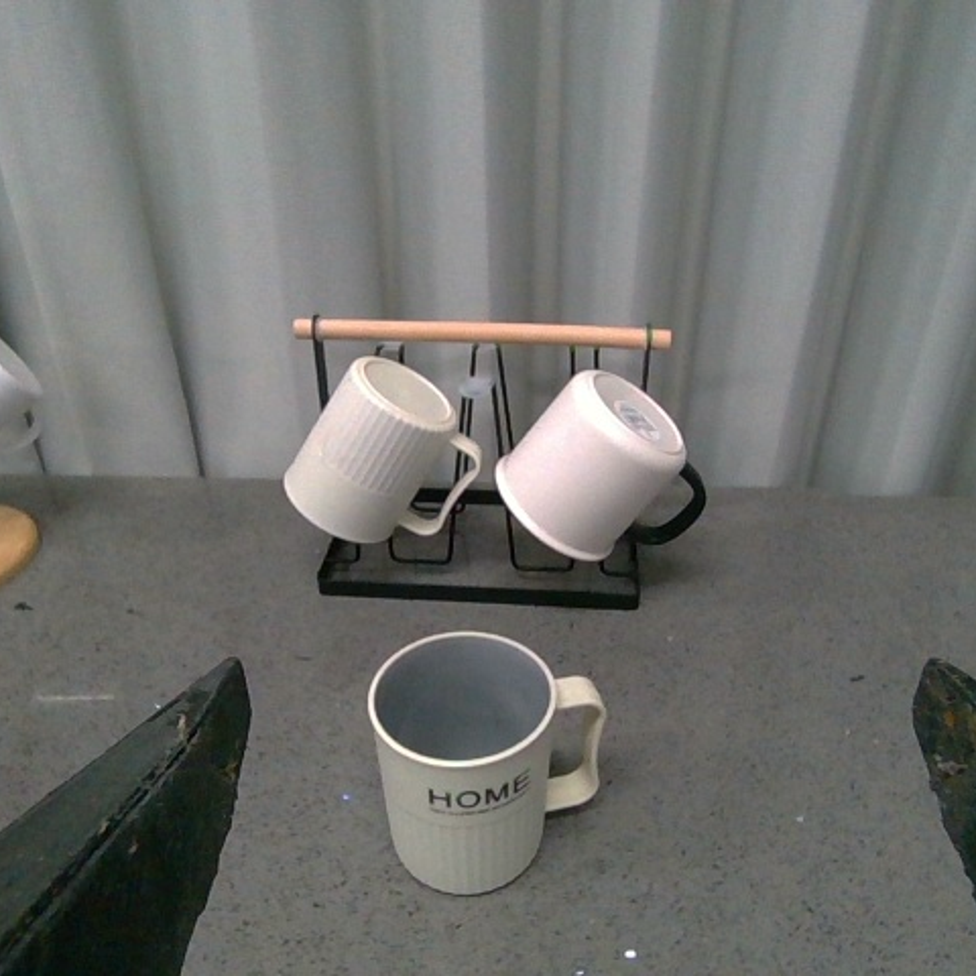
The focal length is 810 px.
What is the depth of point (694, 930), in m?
0.362
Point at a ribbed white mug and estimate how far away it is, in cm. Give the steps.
Location: (464, 702)
Opposite edges: (473, 634), (516, 874)
Span in pixels = √((516 - 473)² + (874 - 634)²) = 244 px
True span ≈ 11.3 cm
Depth = focal length × true span / span in pixels = 810 × 11.3 / 244 = 37.5 cm
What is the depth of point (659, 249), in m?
0.621
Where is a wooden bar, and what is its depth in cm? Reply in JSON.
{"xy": [379, 330], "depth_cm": 54.8}
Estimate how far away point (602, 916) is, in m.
0.369
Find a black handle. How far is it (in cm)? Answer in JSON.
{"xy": [645, 533], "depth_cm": 54.4}
